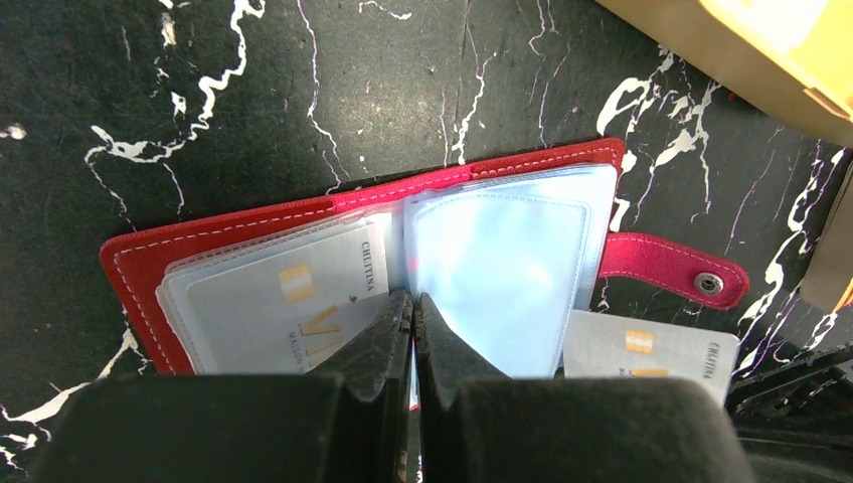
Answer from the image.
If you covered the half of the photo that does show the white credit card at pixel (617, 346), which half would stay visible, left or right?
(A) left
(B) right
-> A
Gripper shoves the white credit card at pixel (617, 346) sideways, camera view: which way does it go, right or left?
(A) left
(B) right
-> B
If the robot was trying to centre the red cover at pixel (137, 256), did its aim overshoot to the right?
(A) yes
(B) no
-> A
